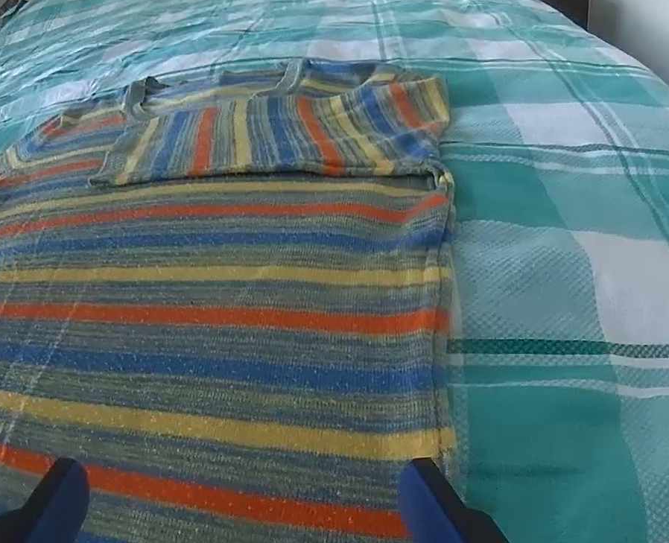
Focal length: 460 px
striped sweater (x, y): (181, 305)
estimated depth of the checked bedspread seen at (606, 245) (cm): 22.0
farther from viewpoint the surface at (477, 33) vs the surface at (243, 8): surface at (243, 8)
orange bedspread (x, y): No orange bedspread in this image
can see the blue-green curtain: No
